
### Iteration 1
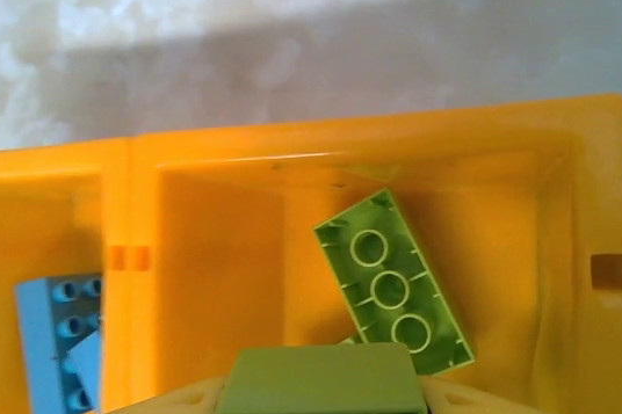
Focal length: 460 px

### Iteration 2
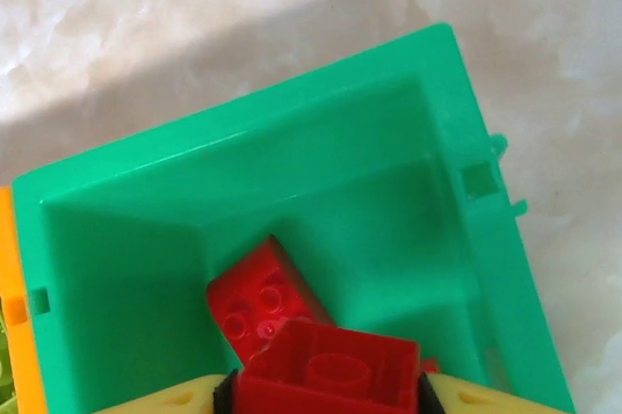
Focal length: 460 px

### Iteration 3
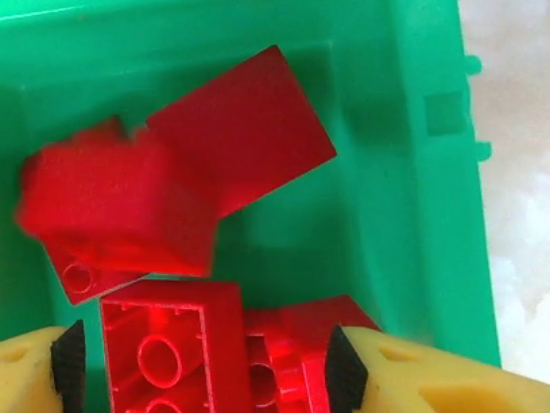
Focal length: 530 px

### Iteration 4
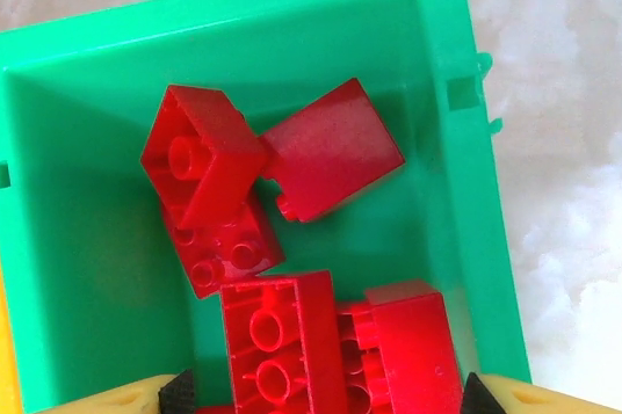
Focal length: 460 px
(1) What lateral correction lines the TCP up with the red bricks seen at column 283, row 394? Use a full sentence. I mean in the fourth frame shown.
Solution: Relative to the jaws, the side-to-side position of the red bricks seen at column 283, row 394 is 1.3 cm left.
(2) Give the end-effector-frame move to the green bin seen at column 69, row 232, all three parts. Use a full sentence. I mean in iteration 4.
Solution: Relative to the gripper's fingertips, the green bin seen at column 69, row 232 is positioned 7.0 cm left, 1.7 cm up and 4.2 cm forward.
